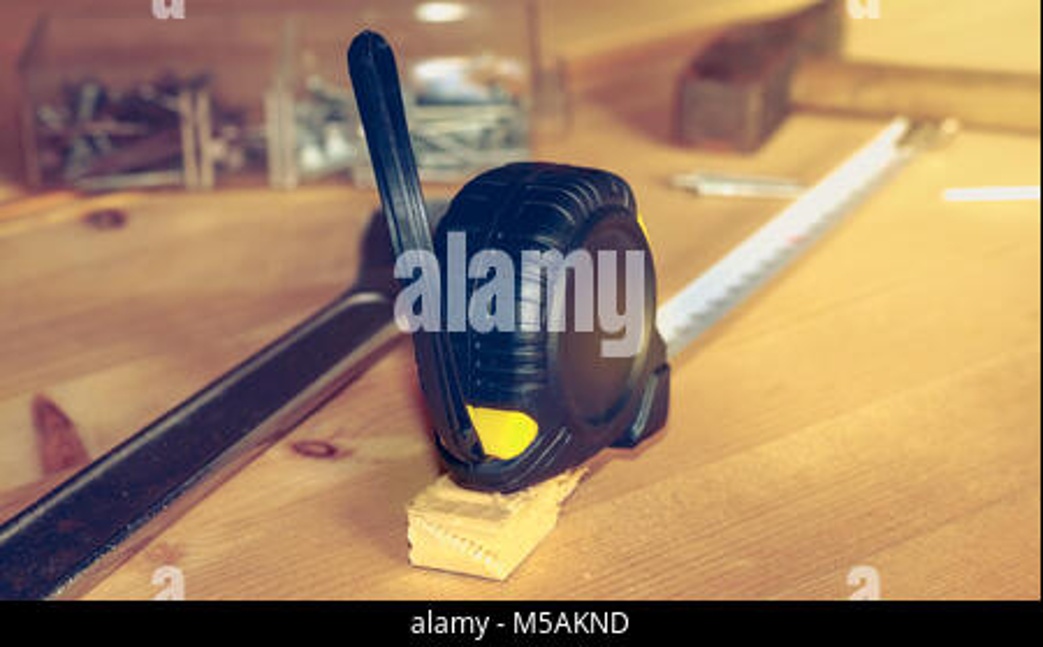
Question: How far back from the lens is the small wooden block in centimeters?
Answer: Roughly 53.9 centimetres.

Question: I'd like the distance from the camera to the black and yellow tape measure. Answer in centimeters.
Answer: 52.2 centimetres or so.

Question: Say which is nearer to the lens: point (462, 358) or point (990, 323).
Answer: Point (462, 358) is closer to the camera.

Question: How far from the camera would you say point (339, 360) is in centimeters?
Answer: The camera is 64.0 centimetres from point (339, 360).

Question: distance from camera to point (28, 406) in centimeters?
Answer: I'd say 64.4 centimetres.

